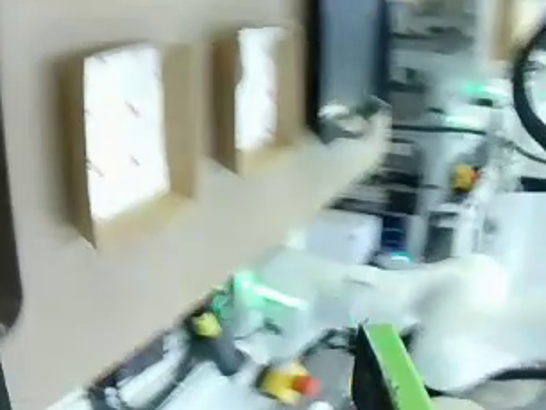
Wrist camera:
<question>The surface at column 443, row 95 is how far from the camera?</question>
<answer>Maybe 100.5 in.</answer>
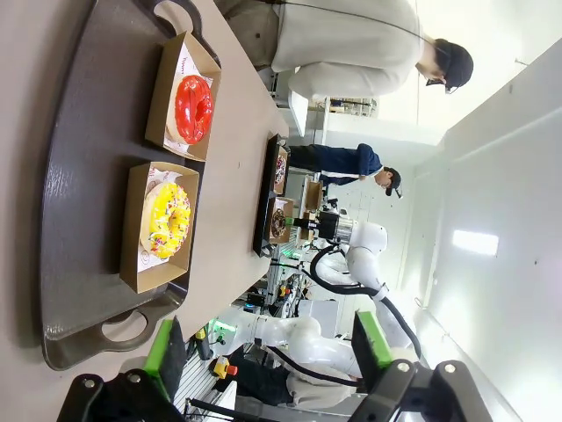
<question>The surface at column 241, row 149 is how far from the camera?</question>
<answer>Maybe 29.6 in.</answer>
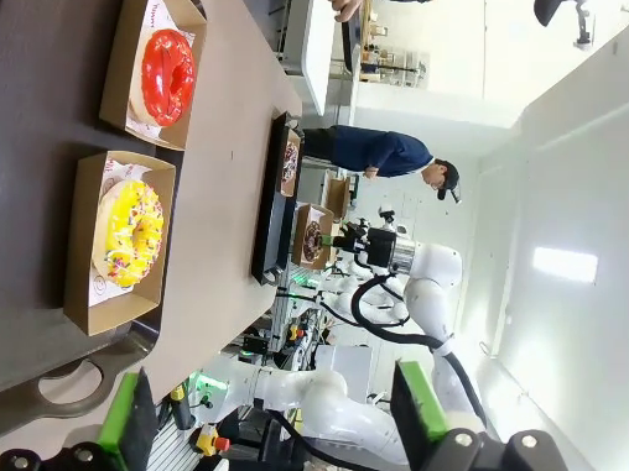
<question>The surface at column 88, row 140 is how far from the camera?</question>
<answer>Maybe 12.9 in.</answer>
